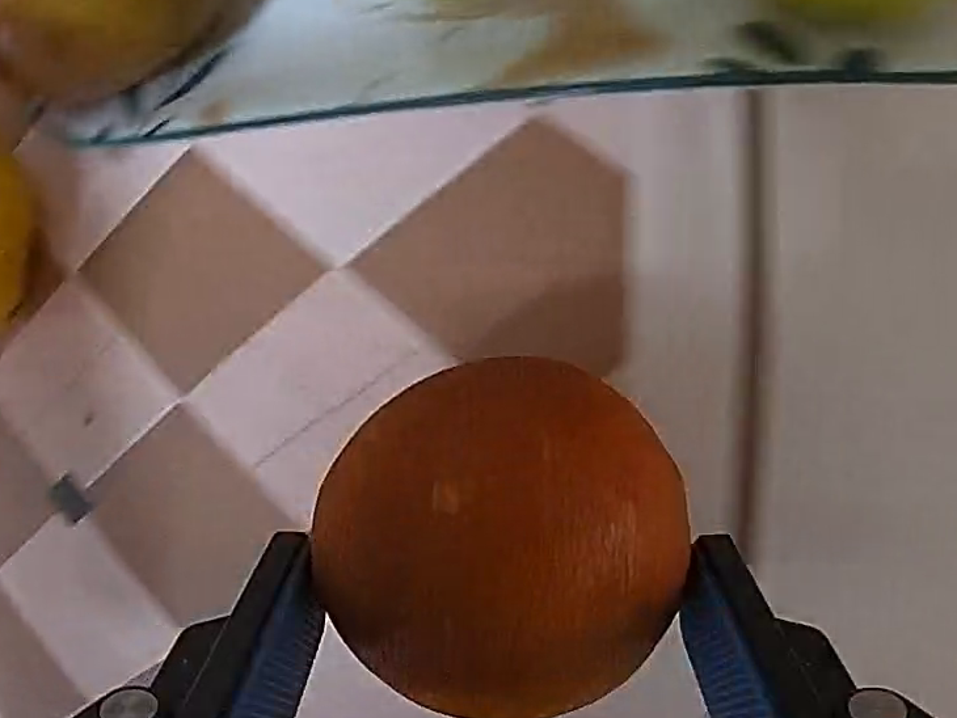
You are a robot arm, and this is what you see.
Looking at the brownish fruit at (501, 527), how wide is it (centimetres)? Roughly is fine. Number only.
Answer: 5
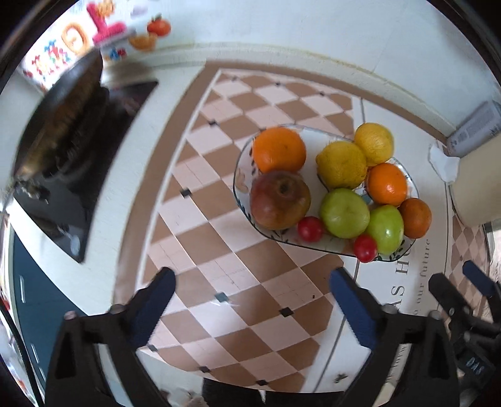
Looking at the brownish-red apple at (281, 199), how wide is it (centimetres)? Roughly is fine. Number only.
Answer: 6
